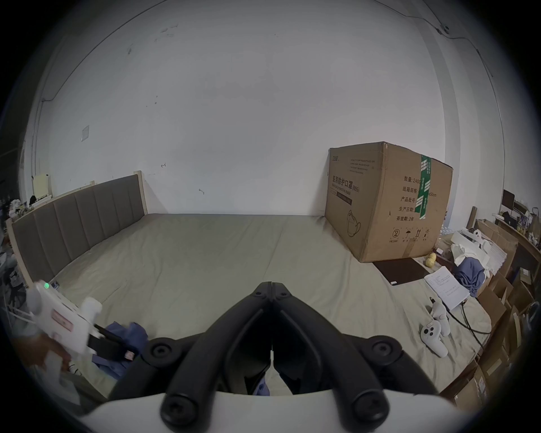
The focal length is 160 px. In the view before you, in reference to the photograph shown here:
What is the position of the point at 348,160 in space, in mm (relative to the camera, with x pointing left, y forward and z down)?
(-410, 749, -295)

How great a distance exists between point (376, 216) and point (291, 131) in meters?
0.774

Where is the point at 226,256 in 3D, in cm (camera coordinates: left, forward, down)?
(18.1, 63.7, 16.6)

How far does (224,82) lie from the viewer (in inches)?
33.18

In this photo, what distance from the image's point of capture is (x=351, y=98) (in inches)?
33.79

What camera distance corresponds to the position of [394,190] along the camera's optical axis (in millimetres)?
488

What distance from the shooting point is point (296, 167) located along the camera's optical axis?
42.02 inches

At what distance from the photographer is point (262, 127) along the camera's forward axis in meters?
0.971

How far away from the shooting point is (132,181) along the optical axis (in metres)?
0.949

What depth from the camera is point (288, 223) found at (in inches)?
39.45

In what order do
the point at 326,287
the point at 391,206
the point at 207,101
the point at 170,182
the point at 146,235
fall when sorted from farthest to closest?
1. the point at 170,182
2. the point at 207,101
3. the point at 146,235
4. the point at 391,206
5. the point at 326,287

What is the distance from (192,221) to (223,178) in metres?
0.368

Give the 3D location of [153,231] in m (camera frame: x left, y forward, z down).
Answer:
(0.728, 0.827, 0.090)

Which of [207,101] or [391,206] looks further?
[207,101]

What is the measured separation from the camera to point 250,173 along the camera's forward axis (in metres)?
1.083

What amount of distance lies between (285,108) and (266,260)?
959 millimetres

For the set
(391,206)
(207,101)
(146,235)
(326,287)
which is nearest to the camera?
(326,287)

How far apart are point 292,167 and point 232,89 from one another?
0.718 m

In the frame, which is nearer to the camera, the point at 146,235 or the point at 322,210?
the point at 146,235

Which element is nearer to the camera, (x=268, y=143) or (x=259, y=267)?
(x=259, y=267)

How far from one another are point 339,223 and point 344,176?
269 millimetres

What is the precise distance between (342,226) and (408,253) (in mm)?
389

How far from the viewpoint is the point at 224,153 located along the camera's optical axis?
1.033 metres
